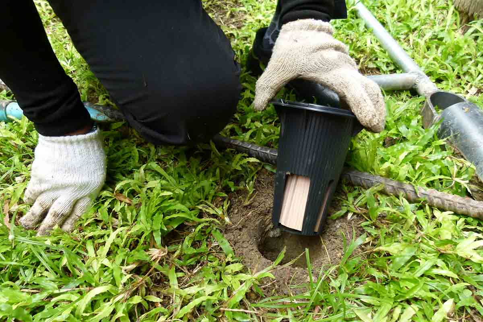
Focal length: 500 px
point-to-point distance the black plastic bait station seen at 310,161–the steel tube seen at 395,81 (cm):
36.1
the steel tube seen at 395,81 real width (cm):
3.0
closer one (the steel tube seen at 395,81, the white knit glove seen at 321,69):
white knit glove
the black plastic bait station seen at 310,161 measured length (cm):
17.9
